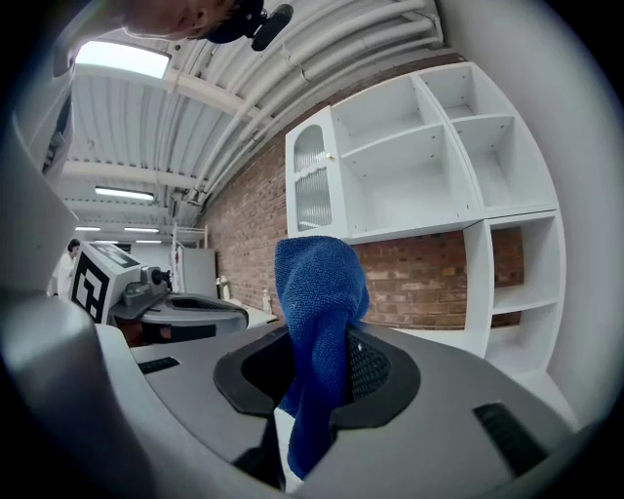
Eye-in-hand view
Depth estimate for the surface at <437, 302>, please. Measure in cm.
55.2 cm from the camera.

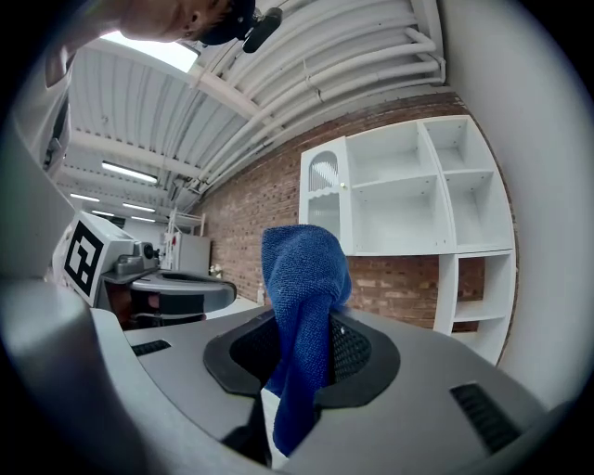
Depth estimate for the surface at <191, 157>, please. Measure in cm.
198.2 cm from the camera.

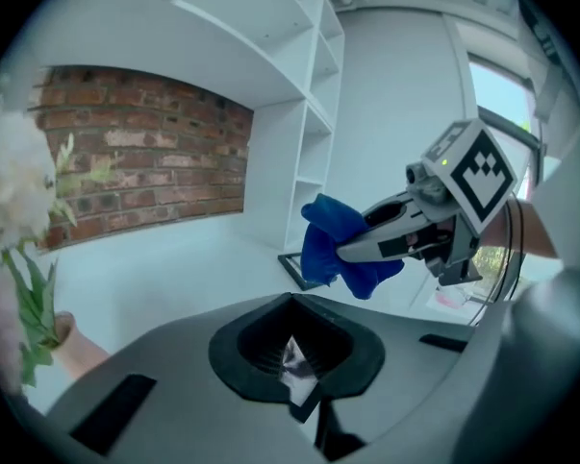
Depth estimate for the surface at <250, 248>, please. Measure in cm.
48.7 cm from the camera.

